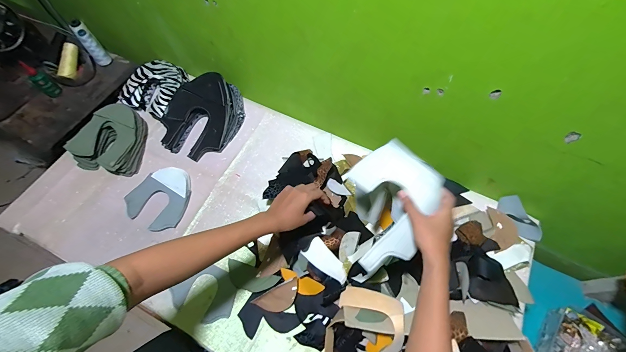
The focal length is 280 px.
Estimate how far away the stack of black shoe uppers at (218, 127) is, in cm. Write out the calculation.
Opposite edges: (221, 74), (166, 148)
Actual span ≈ 25.9 cm
Span in the image = sqrt((221 - 166)^2 + (148 - 74)^2) = 92 px
Distance = focal length * actual span / span in the image = 280 * 25.9 / 92 = 78.8 cm
